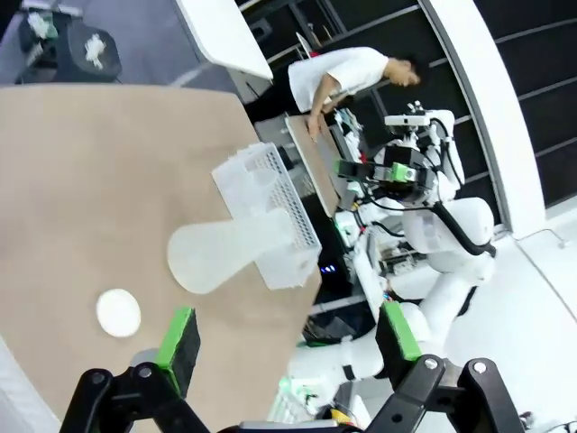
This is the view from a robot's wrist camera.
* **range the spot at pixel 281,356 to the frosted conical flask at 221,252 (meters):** 0.302
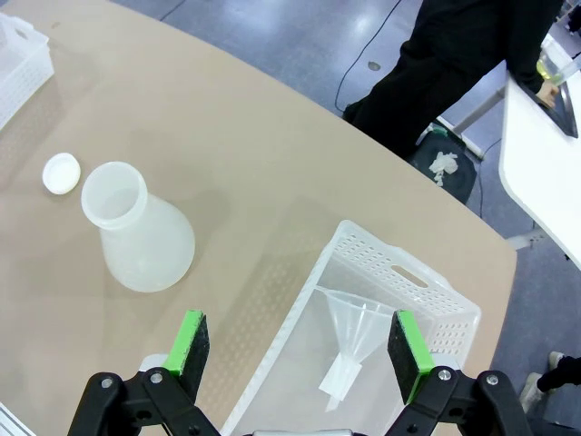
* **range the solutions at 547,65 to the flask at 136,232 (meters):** 0.957
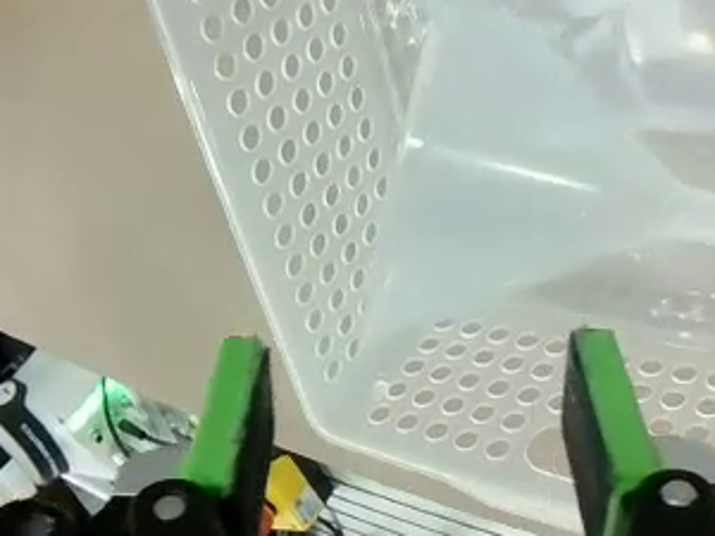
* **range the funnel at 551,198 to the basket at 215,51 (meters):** 0.127
